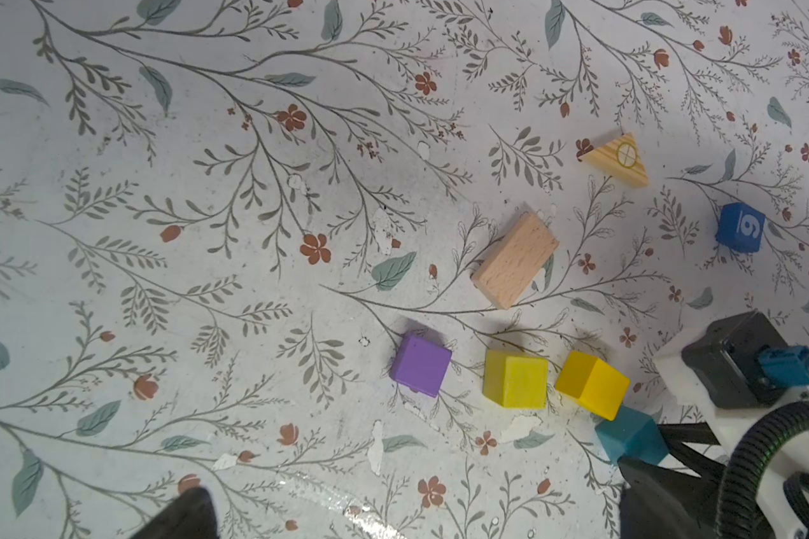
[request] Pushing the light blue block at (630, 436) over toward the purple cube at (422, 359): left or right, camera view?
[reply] left
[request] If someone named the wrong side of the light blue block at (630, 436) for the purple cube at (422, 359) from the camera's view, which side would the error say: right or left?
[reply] right
